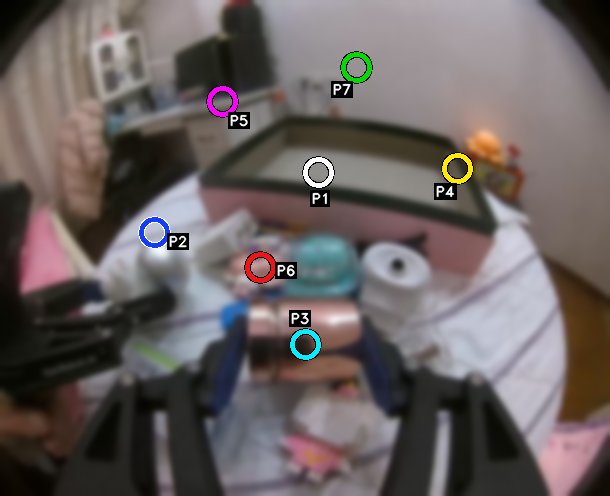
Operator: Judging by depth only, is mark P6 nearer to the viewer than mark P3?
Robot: No
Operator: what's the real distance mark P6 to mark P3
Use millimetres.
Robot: Roughly 81mm.
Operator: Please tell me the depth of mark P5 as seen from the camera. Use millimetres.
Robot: Around 907mm.
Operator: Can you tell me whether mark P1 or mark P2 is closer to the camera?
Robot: Mark P2 is in front.
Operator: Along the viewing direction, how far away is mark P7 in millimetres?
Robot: It's 911mm away.
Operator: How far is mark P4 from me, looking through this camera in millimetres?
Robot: Mark P4 sits about 226mm away.
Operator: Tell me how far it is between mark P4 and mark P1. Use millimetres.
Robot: Just about 183mm.
